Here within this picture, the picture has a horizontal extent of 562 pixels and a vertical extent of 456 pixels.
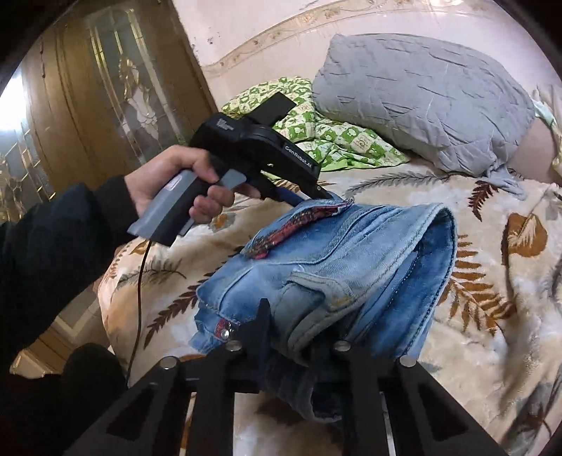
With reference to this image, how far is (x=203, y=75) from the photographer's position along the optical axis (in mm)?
908

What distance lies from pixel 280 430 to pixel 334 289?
12.1cm

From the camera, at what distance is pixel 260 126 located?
16.6cm

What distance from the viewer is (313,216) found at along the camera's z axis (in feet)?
0.677

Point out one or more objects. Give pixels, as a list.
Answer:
- red rivet [224, 332]
- blue denim pants [334, 267]
- wooden door [88, 105]
- leaf-patterned bed blanket [492, 246]

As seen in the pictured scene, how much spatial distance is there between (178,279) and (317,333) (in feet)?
0.870

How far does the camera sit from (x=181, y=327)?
0.224 metres

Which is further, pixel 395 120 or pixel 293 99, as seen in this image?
pixel 293 99

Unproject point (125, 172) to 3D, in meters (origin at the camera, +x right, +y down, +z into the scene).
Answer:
(-0.794, -0.372, 0.814)

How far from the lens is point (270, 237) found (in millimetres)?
197

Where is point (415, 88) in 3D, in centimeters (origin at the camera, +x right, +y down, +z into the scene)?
(27.2, -32.7, 29.4)

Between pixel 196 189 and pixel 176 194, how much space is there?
0.020 meters

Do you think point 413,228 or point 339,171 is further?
point 339,171

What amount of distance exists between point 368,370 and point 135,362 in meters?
0.278

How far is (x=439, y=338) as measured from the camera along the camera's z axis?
0.138 m

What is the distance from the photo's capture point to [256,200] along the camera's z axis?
16.79 inches

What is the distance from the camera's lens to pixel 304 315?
108 mm

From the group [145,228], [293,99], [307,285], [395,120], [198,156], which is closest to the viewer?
[307,285]
